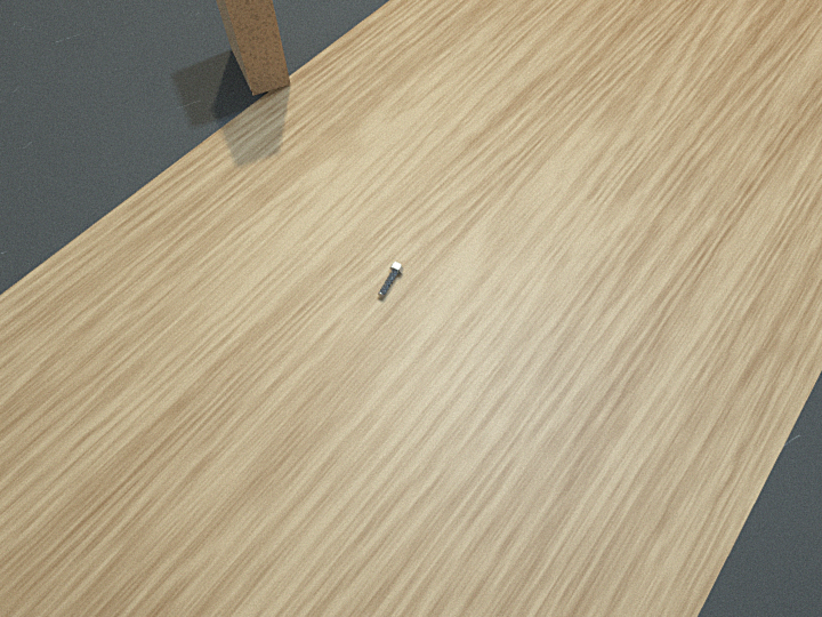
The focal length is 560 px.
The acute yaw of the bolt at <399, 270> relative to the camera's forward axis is 25°.
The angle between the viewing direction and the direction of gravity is 27°.
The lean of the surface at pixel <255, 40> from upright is 0°.
